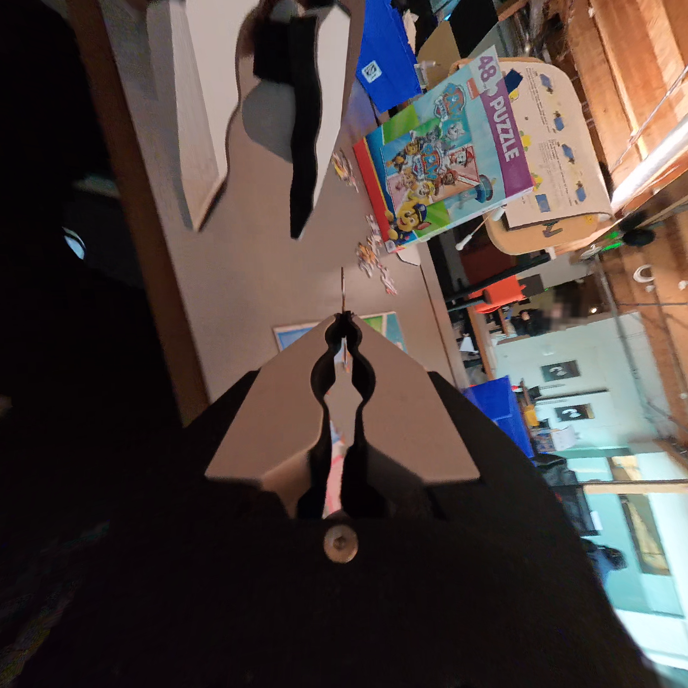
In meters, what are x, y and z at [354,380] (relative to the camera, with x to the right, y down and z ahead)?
(0.004, 0.014, 0.112)

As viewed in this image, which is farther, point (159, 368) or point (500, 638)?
point (159, 368)

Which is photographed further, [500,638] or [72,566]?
[72,566]

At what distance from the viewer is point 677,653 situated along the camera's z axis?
4494mm

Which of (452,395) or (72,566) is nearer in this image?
(452,395)

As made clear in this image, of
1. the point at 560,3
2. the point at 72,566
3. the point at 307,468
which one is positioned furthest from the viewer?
the point at 560,3

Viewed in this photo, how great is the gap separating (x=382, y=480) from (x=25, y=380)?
197 millimetres

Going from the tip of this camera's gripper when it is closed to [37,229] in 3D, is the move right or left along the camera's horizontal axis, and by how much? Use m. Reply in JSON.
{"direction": "left", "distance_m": 0.163}

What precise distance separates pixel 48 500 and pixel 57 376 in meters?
0.067

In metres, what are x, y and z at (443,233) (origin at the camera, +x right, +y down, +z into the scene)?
(0.556, -0.616, 1.615)

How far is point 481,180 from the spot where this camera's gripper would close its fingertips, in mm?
370

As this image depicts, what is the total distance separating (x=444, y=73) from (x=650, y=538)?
758.4 centimetres

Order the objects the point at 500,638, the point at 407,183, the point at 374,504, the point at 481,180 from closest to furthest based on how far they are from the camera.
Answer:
1. the point at 500,638
2. the point at 374,504
3. the point at 481,180
4. the point at 407,183

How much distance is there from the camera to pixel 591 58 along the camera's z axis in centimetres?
469.6

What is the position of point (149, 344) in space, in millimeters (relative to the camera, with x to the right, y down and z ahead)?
(-125, 1, 186)

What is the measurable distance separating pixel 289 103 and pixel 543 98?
60.0 cm

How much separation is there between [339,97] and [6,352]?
21.7 centimetres

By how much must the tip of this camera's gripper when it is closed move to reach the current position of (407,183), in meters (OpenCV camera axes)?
(0.096, -0.228, 0.286)

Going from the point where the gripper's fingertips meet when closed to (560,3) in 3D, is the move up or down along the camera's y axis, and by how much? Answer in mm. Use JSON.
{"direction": "up", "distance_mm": 5853}

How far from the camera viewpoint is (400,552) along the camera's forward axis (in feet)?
0.159

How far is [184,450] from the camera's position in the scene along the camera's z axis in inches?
2.70

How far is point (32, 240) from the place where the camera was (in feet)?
0.501

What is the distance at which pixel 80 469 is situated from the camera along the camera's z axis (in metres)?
0.168

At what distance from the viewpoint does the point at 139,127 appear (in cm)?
15.8

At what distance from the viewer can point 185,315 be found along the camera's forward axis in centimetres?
15.3

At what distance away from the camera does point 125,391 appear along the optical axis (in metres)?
0.183

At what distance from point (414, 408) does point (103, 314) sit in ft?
0.642
